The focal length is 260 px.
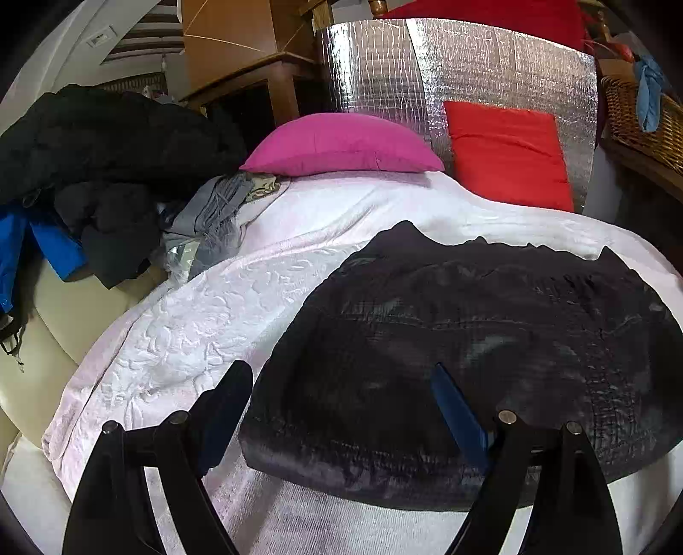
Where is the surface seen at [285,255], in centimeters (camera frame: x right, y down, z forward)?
(-9.7, -7.0, 47.3)

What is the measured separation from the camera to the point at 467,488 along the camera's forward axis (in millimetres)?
104

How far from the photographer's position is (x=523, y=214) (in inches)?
18.59

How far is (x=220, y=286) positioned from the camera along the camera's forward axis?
1.359 feet

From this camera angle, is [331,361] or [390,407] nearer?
[390,407]

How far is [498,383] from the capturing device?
0.472 feet

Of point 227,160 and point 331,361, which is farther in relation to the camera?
point 227,160

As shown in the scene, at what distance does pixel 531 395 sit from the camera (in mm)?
128

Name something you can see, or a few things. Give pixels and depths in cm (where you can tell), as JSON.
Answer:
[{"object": "pink pillow", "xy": [342, 145], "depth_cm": 44.2}, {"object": "silver foil panel", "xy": [427, 68]}, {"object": "wicker basket", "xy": [623, 106]}, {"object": "red cushion", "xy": [508, 158], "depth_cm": 57.1}, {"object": "folded black garment", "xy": [470, 342], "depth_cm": 17.7}, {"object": "white quilted bedspread", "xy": [192, 333], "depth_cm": 32.9}]

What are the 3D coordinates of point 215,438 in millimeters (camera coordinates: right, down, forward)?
(-40, 47, 69)

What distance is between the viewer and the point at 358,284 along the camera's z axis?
26.4cm

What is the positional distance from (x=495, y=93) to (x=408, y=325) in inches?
35.12

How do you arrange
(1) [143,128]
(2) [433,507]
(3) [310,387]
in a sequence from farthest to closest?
(1) [143,128] > (3) [310,387] > (2) [433,507]

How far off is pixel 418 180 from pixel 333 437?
1.644ft

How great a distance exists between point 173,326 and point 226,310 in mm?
101

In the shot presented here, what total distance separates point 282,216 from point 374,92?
60.3cm

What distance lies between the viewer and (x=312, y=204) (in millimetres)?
510

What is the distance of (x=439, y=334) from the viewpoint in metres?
0.190
